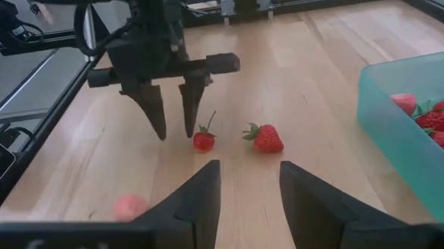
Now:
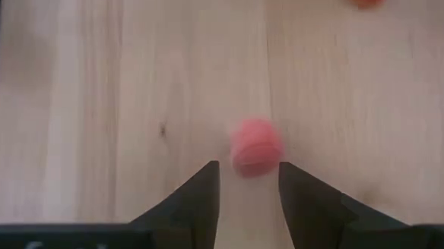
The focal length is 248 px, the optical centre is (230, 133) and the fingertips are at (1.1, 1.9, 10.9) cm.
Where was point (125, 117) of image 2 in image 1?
[72, 211]
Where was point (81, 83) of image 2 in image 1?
[56, 195]
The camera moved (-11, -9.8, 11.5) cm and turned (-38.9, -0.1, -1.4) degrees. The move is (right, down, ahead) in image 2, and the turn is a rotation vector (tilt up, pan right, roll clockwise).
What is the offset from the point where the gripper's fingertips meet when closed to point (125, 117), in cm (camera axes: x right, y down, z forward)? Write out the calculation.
Same point in image 1: (72, 211)
Lens distortion: small
With the camera's turn undone = (72, 211) rotated by (38.9, 0.1, 1.4) degrees = (68, 31)
Parallax in y = 31 - 117 = -86 px
Pixels from centre = 31 - 133 = -102 px
Depth = (focal length * move down - pixels from centre * move ahead) / parallax = (248 * (-9.8) - (-102) * 11.5) / (-86) = (-2430.4 - (-1173)) / (-86) = -1257.4 / (-86) = 14.6 cm
Right of the camera = (x - centre x) * depth / focal length = (125 - 230) * 14.6 / 248 = -6.2 cm
Down from the camera = (y - centre y) * depth / focal length = (117 - 133) * 14.6 / 248 = -0.9 cm
Offset = (right, down, depth) - fingertips = (-6.2, -0.9, 14.6) - (1.1, 1.9, 10.9) = (-7.3, -2.8, 3.7) cm
Between the fingers? no
